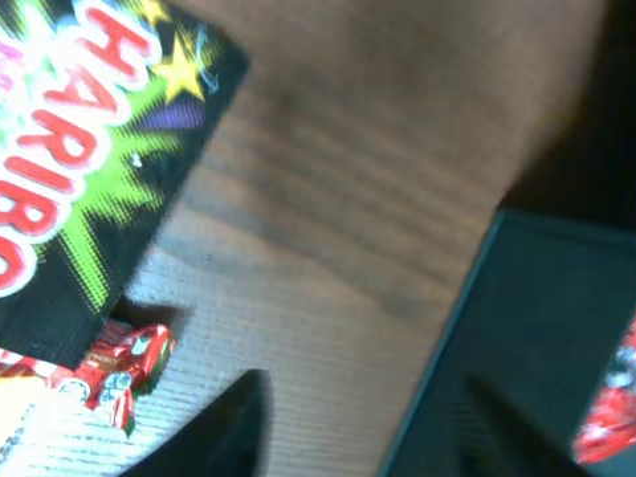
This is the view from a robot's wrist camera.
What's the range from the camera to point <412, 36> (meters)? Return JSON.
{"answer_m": 0.170}

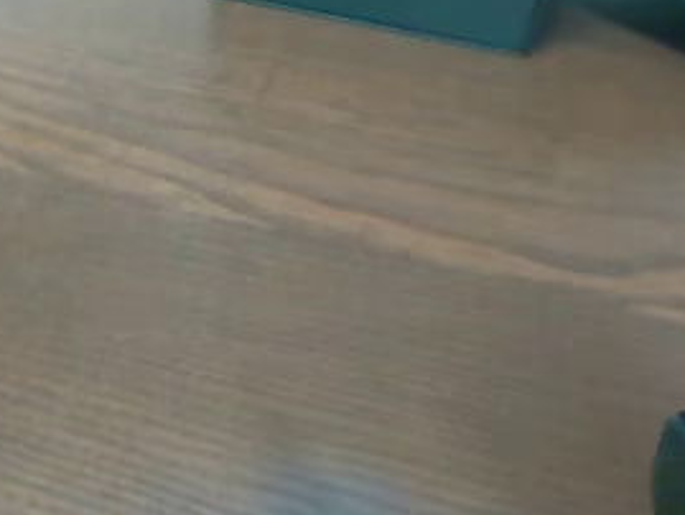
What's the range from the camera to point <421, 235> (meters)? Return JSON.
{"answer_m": 0.344}

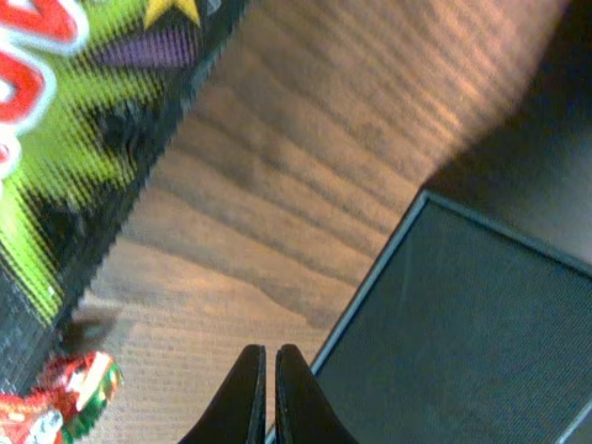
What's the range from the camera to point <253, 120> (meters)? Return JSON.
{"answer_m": 0.114}

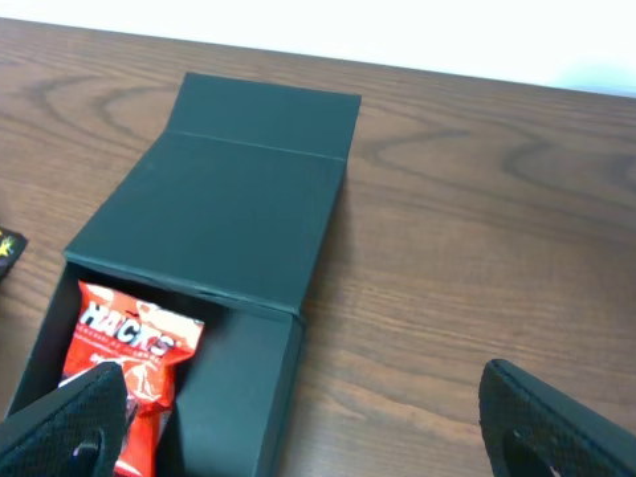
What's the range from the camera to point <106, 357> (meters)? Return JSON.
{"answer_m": 0.347}

